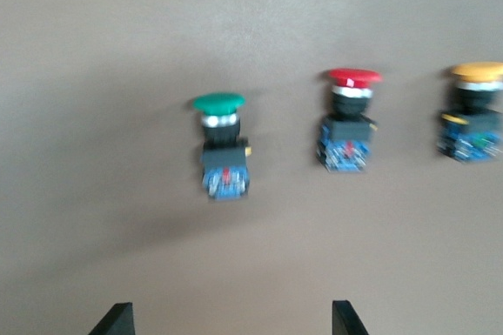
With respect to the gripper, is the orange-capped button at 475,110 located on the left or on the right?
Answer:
right
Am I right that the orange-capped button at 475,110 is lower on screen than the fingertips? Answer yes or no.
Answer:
no
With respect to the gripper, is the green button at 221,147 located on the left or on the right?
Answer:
left
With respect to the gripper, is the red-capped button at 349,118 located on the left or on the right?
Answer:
right
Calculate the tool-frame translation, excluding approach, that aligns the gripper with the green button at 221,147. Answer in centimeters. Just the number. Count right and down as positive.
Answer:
-1.4, -7.7
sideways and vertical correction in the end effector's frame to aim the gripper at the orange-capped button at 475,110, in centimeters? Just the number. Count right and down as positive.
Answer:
19.0, -10.7
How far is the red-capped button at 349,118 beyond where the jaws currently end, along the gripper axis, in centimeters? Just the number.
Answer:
10.7
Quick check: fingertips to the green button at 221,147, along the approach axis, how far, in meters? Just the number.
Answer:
0.099
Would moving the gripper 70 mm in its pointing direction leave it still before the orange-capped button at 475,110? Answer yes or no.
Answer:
yes
